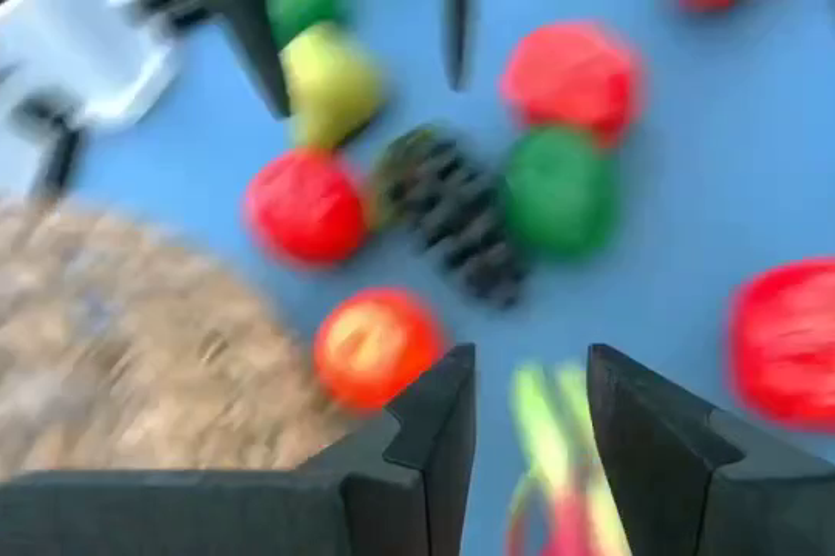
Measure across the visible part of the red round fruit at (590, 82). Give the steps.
True size ≈ 8.6 cm
Endpoints: (510, 59), (639, 97)
Apparent size = √((639 - 510)² + (97 - 59)²) = 134 px
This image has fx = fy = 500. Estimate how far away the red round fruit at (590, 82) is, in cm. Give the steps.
Depth = focal length × true size / apparent size = 500 × 8.6 / 134 = 32.1 cm
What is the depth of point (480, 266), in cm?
31.0
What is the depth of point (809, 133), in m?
0.304
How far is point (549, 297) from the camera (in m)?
0.320
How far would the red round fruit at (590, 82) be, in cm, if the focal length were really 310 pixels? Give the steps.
Depth = focal length × true size / apparent size = 310 × 8.6 / 134 = 19.9 cm
